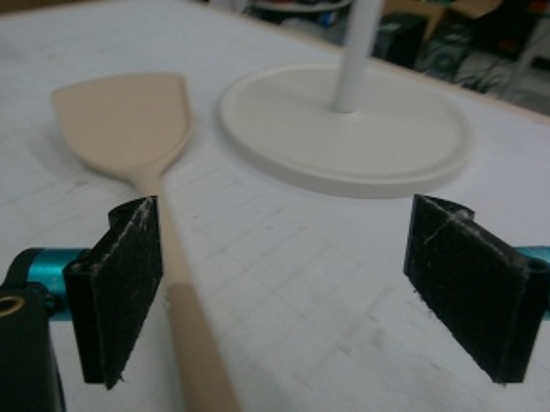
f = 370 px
In the real scene, the surface at x=303, y=208 and the wooden handle located at x=191, y=327 are separated by 4.1 in, point to point.
The wooden handle located at x=191, y=327 is at a depth of 6.6 in.
The camera sees the surface at x=401, y=50 at a depth of 62.1 in.
As the crow flies, the surface at x=232, y=62 to the surface at x=365, y=45 is 7.1 in.
The distance from the camera to the surface at x=238, y=191 comes out to 9.6 in.
Of the two, the surface at x=303, y=208 and the surface at x=330, y=316, the farther is the surface at x=303, y=208.
